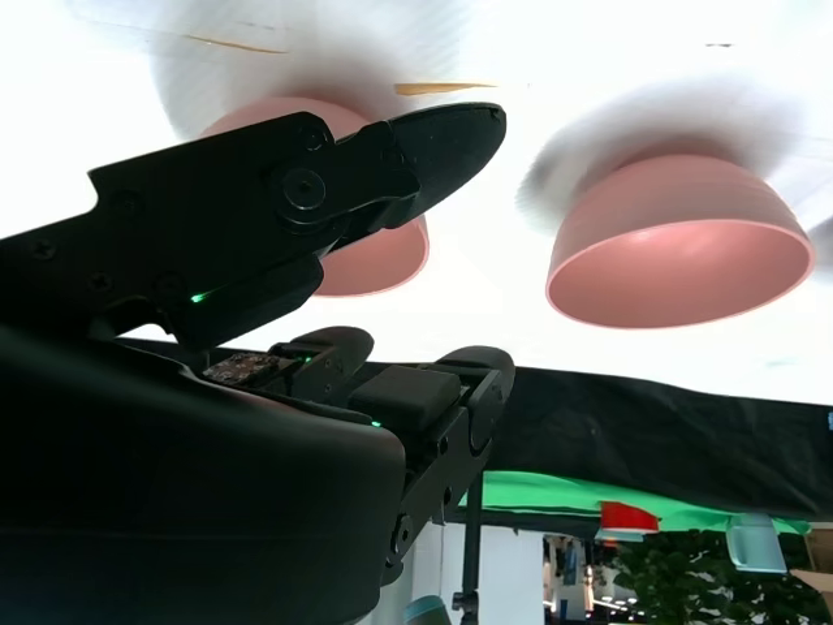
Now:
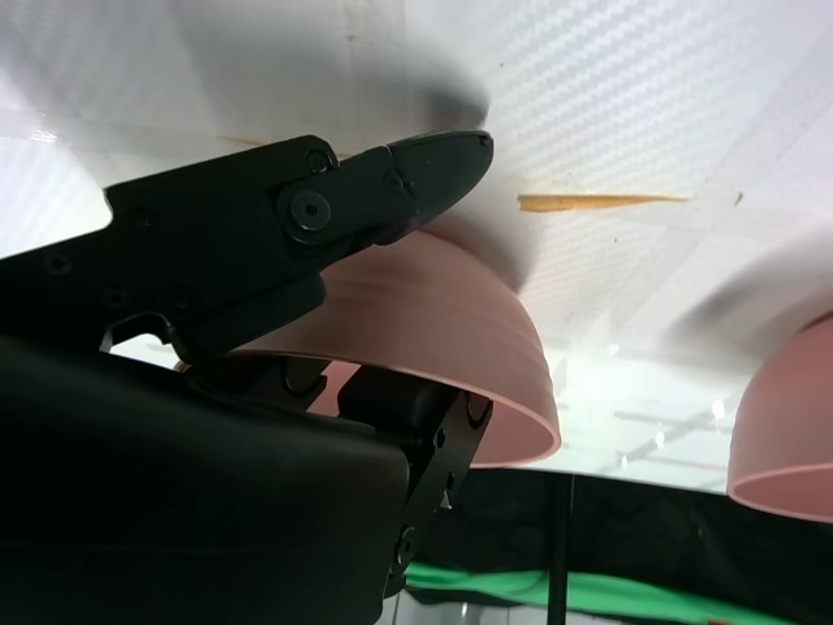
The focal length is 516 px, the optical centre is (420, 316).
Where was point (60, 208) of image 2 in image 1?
[52, 97]
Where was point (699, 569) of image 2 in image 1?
[592, 460]
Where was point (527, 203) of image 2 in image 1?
[400, 89]
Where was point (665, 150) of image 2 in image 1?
[477, 48]
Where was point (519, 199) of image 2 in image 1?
[395, 86]
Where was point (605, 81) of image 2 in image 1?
[432, 0]
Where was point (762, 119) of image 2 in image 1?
[525, 27]
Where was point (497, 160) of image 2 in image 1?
[376, 55]
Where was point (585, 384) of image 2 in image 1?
[468, 259]
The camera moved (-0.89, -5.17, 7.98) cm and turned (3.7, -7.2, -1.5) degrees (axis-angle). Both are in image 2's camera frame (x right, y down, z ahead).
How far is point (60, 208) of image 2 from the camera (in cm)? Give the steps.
Same point in image 1: (52, 97)
Lens distortion: small
Corrected for the turn = (52, 97) rotated by (-3.7, 7.2, 1.5) degrees = (154, 142)
Disparity in x = 154 − 60 = 94 px
Pixels from centre = 154 − 420 = -266 px
Depth = (focal length × move right − pixels from centre × move ahead) / disparity = (516 × (-0.89) − (-266) × 7.98) / 94 = (-459.24 − (-2122.68)) / 94 = 1663.44 / 94 = 17.7 cm
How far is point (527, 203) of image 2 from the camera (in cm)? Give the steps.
Same point in image 1: (400, 89)
Lens distortion: small
Corrected for the turn = (400, 89) rotated by (-3.7, 7.2, 1.5) degrees = (470, 127)
Disparity in y = 127 − 203 = -76 px
Pixels from centre = 127 − 316 = -189 px
Depth = (focal length × move down − pixels from centre × move ahead) / disparity = (516 × (-5.17) − (-189) × 7.98) / (-76) = (-2667.72 − (-1508.22)) / (-76) = -1159.5 / (-76) = 15.3 cm
